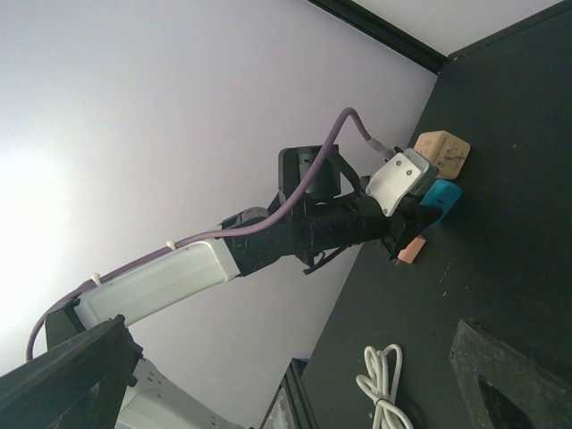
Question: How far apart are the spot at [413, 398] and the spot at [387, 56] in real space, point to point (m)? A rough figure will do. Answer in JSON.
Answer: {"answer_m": 0.64}

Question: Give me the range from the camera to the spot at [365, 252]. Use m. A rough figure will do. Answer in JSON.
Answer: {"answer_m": 0.69}

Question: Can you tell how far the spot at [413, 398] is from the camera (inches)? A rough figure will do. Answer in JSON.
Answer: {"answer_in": 17}

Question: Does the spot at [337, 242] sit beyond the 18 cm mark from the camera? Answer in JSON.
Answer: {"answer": true}

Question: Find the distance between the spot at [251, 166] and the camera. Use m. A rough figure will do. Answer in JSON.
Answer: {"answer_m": 0.73}

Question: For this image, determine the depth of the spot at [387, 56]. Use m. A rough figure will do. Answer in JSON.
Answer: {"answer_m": 0.74}

